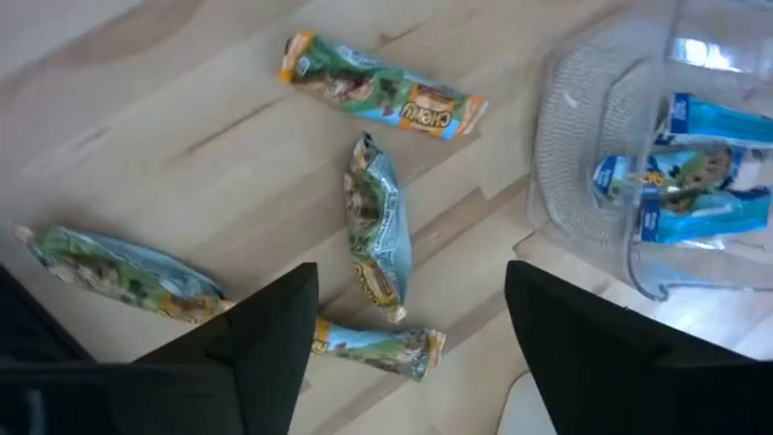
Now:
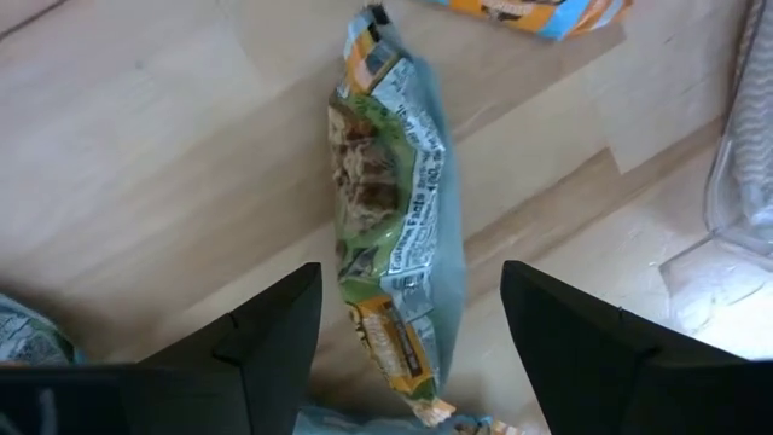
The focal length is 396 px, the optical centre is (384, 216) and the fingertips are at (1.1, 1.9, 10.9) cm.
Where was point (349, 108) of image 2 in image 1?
[354, 174]
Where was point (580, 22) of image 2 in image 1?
[457, 131]
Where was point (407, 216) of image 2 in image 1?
[382, 222]
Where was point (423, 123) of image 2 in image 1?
[388, 181]
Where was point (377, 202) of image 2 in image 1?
[368, 216]
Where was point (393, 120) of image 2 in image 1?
[375, 180]
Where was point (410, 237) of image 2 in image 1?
[384, 232]
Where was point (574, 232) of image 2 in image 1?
[466, 229]
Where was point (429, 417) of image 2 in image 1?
[395, 316]
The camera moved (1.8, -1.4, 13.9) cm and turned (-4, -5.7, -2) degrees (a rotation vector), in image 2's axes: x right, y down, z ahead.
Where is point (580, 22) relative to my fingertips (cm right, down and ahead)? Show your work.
Same point in image 1: (457, 131)
Lens distortion: small
Without the rotation = (457, 131) rotated by (4, 5.7, 2) degrees = (504, 103)
Disparity in y = 103 − 22 = 81 px
Pixels from centre = 103 − 216 = -113 px
Depth = (focal length × move down − pixels from centre × move ahead) ÷ disparity = (396 × (-1.4) − (-113) × 13.9) ÷ 81 = (-554.4 − (-1570.7)) ÷ 81 = 1016.3 ÷ 81 = 12.5 cm
Right of the camera = (x − centre x) × depth ÷ focal length = (580 − 384) × 12.5 ÷ 396 = 6.2 cm
Down from the camera = (y − centre y) × depth ÷ focal length = (22 − 216) × 12.5 ÷ 396 = -6.1 cm
From the fingertips = (right, down, depth) − fingertips = (6.2, -6.1, 12.5) − (1.1, 1.9, 10.9) = (5.1, -8.0, 1.6) cm
Is that point where the fingertips would close? no
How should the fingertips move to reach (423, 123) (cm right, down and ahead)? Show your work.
Same point in image 1: (388, 181)
Lens distortion: small
Without the rotation = (388, 181) rotated by (4, 5.7, 2) degrees = (430, 153)
Disparity in y = 153 − 123 = 30 px
Pixels from centre = 153 − 216 = -63 px
Depth = (focal length × move down − pixels from centre × move ahead) ÷ disparity = (396 × (-1.4) − (-63) × 13.9) ÷ 30 = (-554.4 − (-875.7)) ÷ 30 = 321.3 ÷ 30 = 10.7 cm
Right of the camera = (x − centre x) × depth ÷ focal length = (423 − 384) × 10.7 ÷ 396 = 1.1 cm
Down from the camera = (y − centre y) × depth ÷ focal length = (123 − 216) × 10.7 ÷ 396 = -2.5 cm
From the fingertips = (right, down, depth) − fingertips = (1.1, -2.5, 10.7) − (1.1, 1.9, 10.9) = (0.0, -4.4, -0.2) cm
Is that point where the fingertips would close? no
